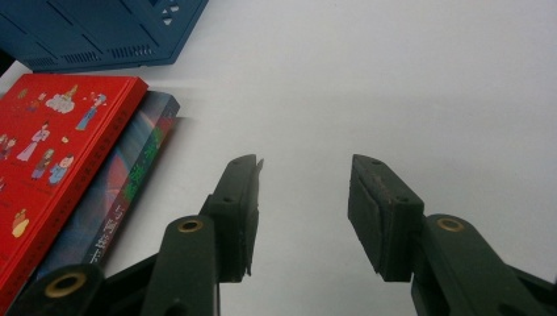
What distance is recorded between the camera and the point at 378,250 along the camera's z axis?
78mm

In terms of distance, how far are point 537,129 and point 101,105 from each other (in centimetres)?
27.6

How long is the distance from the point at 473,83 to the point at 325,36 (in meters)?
0.117

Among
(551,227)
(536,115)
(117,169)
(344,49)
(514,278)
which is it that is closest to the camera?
(514,278)

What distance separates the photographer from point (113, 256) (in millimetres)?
199

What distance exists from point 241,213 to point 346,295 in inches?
3.81

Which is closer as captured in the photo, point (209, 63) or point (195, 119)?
point (195, 119)

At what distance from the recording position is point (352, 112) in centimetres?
19.2

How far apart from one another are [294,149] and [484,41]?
0.143m

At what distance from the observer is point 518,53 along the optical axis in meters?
0.174

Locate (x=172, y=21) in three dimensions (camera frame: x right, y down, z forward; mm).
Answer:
(-106, -137, 285)

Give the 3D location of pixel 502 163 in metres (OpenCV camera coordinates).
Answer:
(0.117, 0.003, 0.148)

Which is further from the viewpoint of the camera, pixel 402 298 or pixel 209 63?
pixel 209 63

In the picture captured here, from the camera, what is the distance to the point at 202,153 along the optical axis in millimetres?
218

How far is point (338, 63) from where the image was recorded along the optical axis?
0.217 meters

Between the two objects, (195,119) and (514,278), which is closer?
(514,278)

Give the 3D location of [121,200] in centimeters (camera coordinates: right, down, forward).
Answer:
(-10.6, 2.9, 19.3)

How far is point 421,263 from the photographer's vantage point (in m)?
0.070

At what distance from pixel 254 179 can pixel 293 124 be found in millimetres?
115

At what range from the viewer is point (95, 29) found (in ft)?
0.905

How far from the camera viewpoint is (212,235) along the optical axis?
0.216ft

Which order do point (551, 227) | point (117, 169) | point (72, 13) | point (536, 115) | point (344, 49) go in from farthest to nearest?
point (72, 13) → point (344, 49) → point (117, 169) → point (536, 115) → point (551, 227)

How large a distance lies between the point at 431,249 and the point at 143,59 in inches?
12.49
